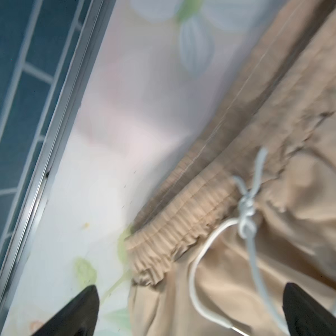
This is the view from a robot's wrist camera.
TCP approach offset of the gathered waistband at (181, 227): 2.6 inches
